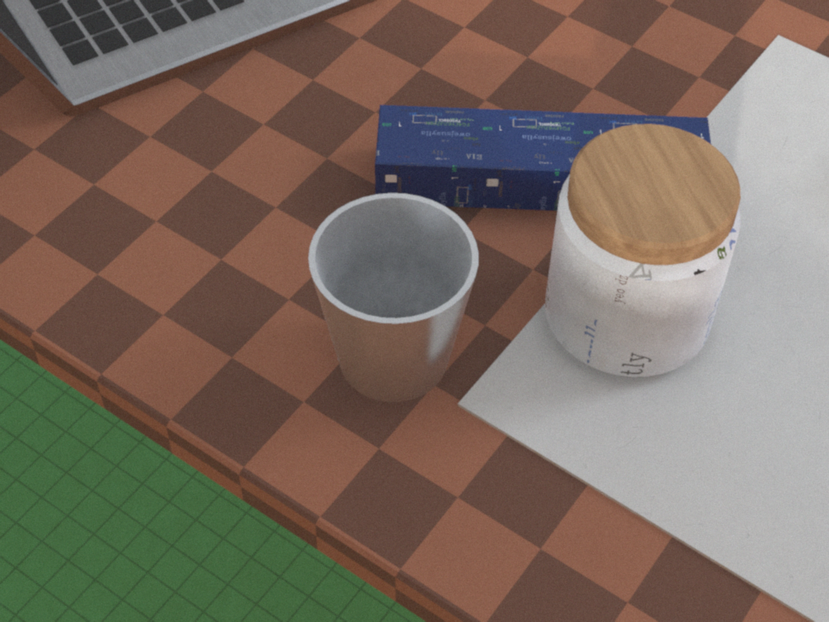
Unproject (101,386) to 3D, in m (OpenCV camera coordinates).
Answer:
(-0.155, 0.037, 0.698)

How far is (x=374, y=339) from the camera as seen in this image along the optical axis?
0.64 meters

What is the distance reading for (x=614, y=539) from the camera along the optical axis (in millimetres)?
644

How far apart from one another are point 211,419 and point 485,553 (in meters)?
0.15

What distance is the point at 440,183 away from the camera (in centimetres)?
75.1

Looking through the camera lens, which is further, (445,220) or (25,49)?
(25,49)

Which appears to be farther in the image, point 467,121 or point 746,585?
point 467,121

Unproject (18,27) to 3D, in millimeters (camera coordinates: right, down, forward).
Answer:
(-228, -163, 811)

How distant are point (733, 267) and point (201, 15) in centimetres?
34.7

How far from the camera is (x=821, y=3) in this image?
2.875 feet

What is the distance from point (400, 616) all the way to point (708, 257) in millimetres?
1014

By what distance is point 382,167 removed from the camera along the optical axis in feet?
2.44

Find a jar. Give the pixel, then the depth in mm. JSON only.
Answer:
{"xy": [641, 249], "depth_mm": 621}

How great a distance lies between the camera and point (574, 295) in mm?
666

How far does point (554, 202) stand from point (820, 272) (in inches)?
5.69

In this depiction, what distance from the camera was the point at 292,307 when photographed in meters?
0.72

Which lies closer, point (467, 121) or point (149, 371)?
point (149, 371)

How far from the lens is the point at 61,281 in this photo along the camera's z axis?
0.73 meters
